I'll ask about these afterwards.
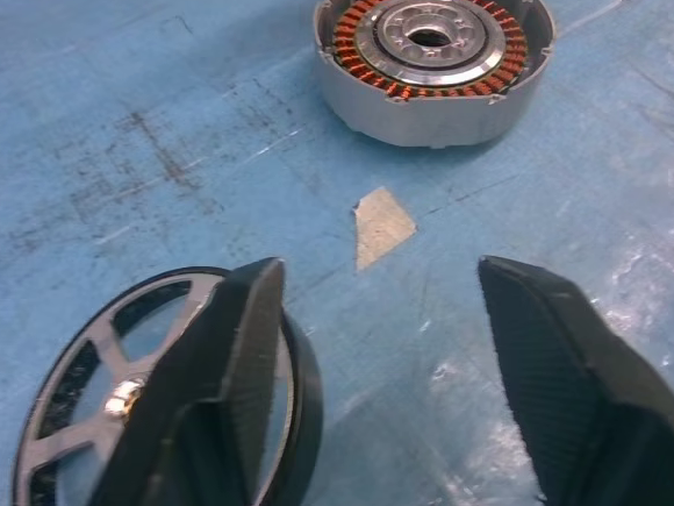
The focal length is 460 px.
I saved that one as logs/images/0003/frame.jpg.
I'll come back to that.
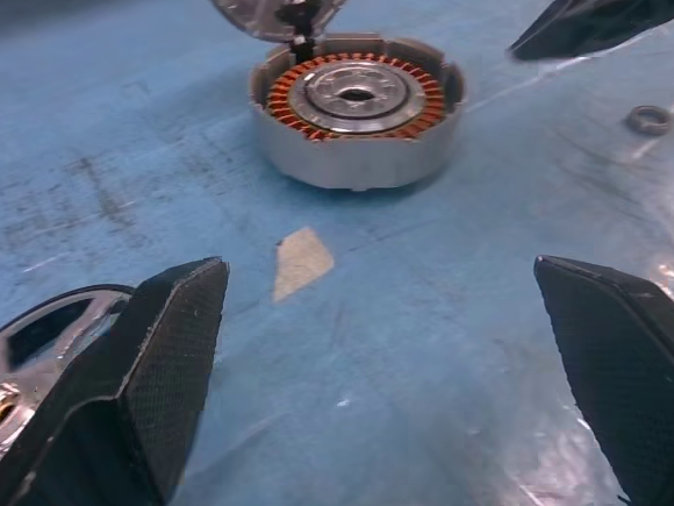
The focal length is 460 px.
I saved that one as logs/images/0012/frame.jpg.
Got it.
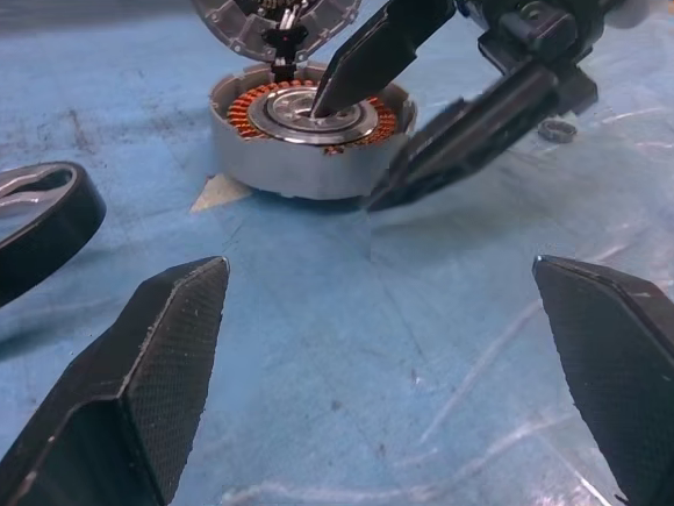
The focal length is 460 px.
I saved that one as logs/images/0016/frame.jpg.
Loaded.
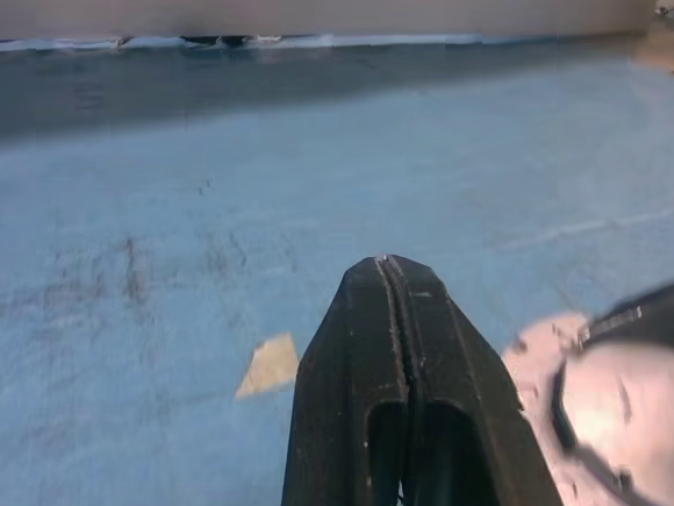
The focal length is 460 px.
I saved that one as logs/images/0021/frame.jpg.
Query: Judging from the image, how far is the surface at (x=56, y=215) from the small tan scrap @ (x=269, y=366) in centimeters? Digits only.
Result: 18.1
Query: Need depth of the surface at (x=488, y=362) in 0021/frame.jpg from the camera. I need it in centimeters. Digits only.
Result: 7.0
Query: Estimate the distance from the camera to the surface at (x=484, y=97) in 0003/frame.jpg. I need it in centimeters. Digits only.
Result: 15.6
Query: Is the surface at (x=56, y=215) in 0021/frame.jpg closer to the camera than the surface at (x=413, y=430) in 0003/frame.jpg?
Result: no
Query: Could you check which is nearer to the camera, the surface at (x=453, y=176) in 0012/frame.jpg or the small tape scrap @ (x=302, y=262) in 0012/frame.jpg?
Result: small tape scrap @ (x=302, y=262) in 0012/frame.jpg
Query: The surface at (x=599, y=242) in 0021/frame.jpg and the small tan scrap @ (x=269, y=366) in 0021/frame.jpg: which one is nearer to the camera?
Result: small tan scrap @ (x=269, y=366) in 0021/frame.jpg
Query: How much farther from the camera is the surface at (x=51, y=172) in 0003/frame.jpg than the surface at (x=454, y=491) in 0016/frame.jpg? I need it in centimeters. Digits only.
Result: 7.6
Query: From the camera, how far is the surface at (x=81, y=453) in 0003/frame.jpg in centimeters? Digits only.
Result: 13.4
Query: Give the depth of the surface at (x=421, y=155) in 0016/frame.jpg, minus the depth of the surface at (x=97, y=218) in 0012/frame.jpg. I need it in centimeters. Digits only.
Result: -3.3
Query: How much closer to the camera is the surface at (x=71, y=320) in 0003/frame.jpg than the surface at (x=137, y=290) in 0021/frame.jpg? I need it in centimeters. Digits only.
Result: 7.2
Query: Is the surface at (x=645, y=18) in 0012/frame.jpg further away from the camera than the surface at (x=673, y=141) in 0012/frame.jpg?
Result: no
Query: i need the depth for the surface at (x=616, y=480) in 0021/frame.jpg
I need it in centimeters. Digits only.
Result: 12.3
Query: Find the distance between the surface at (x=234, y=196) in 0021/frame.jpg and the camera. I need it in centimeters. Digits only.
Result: 29.9
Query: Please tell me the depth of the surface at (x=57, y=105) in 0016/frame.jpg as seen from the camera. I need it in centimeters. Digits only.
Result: 26.3
